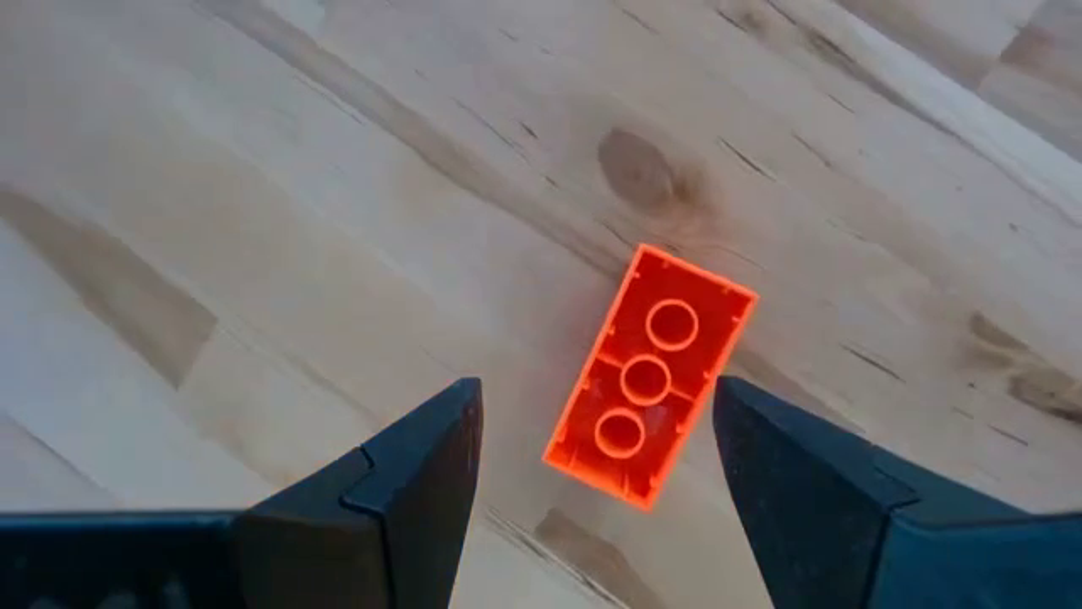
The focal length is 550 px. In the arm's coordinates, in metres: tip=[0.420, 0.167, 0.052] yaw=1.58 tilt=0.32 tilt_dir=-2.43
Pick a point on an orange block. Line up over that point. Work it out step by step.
Orange block: pixel (651, 376)
Spot straight below the gripper: (619, 359)
Offset right in the image ≈ 0.008 m
Offset up in the image ≈ -0.004 m
Image right, in the arm's axes = (cos(yaw), sin(yaw)) = (cos(1.58), sin(1.58)) = (-0.009, 1.000)
Image up, in the arm's axes = (-sin(yaw), cos(yaw)) = (-1.000, -0.009)
Move = offset right * image right + offset up * image up = 0.008 * (-0.009, 1.000) + (-0.004) * (-1.000, -0.009) = (0.004, 0.008) m
New position = tip + move = (0.420, 0.167) + (0.004, 0.008) = (0.424, 0.175) m
Distance to move = sqrt(0.004^2 + 0.008^2) = 0.009 m
Lined up before the move (within 0.02 m)? 0.009 < 0.02, so yes
